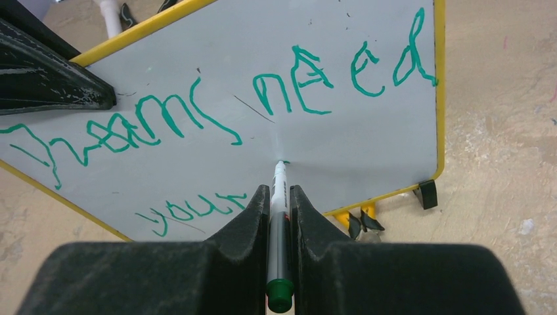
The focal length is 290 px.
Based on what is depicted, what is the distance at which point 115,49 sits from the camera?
150 mm

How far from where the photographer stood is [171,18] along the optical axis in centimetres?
14.3

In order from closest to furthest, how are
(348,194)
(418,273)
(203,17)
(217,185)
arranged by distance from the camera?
(418,273) < (203,17) < (217,185) < (348,194)

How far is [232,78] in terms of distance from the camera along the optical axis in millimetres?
169

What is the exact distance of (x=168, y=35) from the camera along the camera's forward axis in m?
0.148

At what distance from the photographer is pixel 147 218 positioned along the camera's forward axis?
0.826 ft

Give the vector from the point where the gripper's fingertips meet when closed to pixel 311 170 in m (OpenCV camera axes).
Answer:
(0.024, -0.019, 0.082)

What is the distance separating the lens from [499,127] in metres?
0.277

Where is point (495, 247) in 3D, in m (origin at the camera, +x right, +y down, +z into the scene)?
(0.182, 0.074, 0.243)

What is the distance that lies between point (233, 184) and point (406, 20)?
0.540 feet

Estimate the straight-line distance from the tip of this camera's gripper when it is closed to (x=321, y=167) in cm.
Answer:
8.9

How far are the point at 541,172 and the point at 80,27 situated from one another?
811mm

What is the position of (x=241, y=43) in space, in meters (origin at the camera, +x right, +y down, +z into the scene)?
(-0.023, -0.065, 0.156)

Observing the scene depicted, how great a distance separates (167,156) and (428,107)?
0.189 metres

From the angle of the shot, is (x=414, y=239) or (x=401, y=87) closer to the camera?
(x=401, y=87)

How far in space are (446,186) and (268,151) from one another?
0.181 meters

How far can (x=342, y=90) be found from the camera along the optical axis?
18.3cm

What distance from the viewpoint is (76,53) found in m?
0.156

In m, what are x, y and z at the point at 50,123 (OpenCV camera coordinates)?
(-0.146, -0.024, 0.176)

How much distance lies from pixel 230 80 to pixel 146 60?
4.6 cm

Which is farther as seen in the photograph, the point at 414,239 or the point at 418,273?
the point at 414,239

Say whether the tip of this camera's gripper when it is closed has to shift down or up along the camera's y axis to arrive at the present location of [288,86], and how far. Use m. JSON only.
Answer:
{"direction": "up", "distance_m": 0.072}

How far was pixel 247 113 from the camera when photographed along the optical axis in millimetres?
187

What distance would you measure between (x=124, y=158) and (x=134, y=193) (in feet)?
0.128

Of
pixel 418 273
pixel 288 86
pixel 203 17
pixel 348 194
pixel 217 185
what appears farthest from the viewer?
pixel 348 194

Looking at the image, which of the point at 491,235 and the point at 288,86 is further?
the point at 491,235

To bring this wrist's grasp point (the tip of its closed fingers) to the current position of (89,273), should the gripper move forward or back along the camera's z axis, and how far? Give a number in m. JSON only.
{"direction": "back", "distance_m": 0.117}
